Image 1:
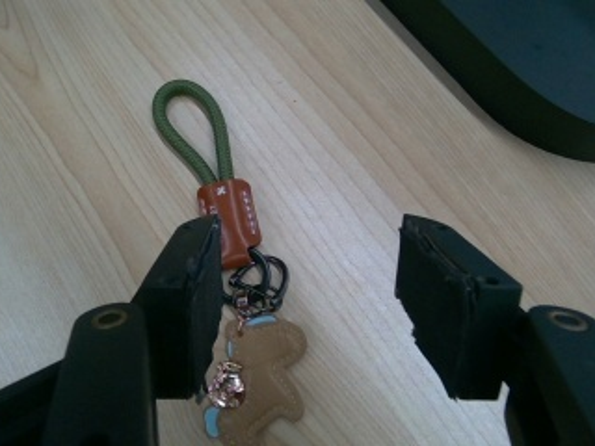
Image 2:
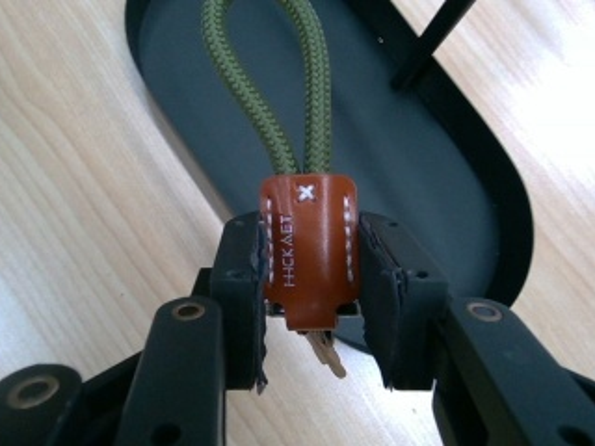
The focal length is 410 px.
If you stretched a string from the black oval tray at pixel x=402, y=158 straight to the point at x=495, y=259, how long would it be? 86 mm
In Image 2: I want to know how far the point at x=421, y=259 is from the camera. 79 mm
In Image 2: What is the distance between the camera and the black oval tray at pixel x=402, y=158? 265 mm
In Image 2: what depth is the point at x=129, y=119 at 245 mm
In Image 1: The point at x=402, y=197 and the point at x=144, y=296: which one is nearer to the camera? The point at x=144, y=296
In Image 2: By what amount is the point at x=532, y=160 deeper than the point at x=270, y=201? 193 mm
